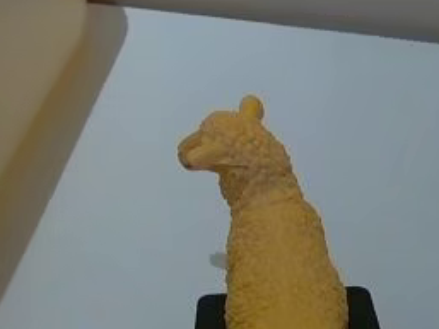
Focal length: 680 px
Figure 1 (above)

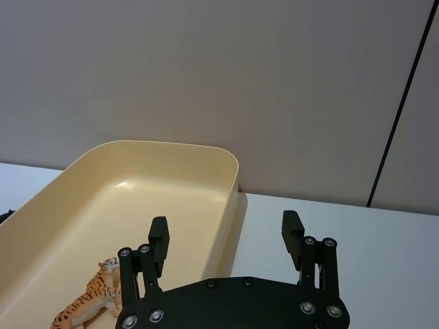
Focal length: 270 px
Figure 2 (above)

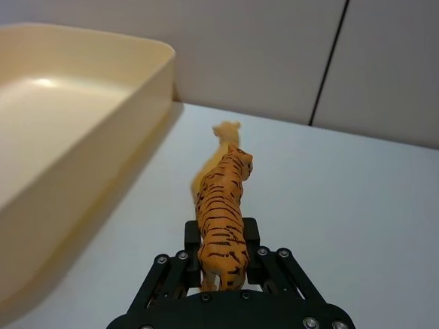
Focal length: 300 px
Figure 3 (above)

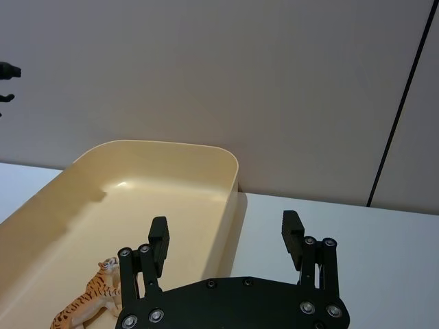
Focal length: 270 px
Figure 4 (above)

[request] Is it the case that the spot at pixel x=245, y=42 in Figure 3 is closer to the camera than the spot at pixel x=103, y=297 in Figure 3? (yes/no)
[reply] no
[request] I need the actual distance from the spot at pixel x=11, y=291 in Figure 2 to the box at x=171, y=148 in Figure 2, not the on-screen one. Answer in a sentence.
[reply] The real-world distance between the spot at pixel x=11, y=291 in Figure 2 and the box at x=171, y=148 in Figure 2 is approximately 266 mm.
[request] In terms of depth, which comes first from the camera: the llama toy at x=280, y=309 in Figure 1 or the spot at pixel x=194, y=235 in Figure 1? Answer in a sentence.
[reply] The llama toy at x=280, y=309 in Figure 1 and the spot at pixel x=194, y=235 in Figure 1 differ in depth, and the closer of them is the llama toy at x=280, y=309 in Figure 1.
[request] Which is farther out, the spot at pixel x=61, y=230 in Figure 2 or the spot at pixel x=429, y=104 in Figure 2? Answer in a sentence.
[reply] Of the spot at pixel x=61, y=230 in Figure 2 and the spot at pixel x=429, y=104 in Figure 2, the one farther from the camera is the spot at pixel x=61, y=230 in Figure 2.
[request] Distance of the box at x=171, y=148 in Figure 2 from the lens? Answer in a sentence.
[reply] The depth of the box at x=171, y=148 in Figure 2 is 416 mm.
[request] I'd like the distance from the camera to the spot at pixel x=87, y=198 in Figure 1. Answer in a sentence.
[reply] Along the camera's viewing axis, the spot at pixel x=87, y=198 in Figure 1 is 247 mm out.
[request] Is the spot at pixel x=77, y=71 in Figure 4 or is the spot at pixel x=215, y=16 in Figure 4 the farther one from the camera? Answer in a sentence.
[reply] As for the spot at pixel x=77, y=71 in Figure 4 and the spot at pixel x=215, y=16 in Figure 4, the farther away is the spot at pixel x=77, y=71 in Figure 4.
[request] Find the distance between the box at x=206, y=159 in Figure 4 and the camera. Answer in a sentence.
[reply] The z-distance from the camera to the box at x=206, y=159 in Figure 4 is 406 mm.
